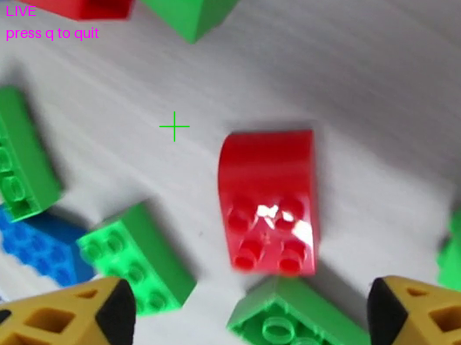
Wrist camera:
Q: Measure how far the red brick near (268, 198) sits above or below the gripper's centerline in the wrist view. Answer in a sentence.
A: In the tool frame, the up-or-down offset from the tool line to the red brick near (268, 198) is 1.0 cm up.
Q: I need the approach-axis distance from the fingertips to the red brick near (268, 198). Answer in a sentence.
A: For the fingertips to be even with the red brick near (268, 198), the arm must advance 3.2 cm.
